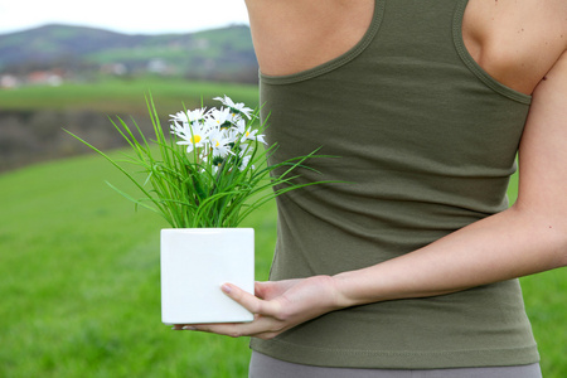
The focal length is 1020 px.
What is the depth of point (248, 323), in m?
1.026
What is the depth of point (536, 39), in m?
0.982
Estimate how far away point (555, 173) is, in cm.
101.6
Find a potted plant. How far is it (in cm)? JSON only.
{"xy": [206, 202], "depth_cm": 104.1}
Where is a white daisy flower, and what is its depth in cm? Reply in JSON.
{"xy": [234, 106], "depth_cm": 114.2}
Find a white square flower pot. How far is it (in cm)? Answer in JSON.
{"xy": [206, 274], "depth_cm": 102.6}
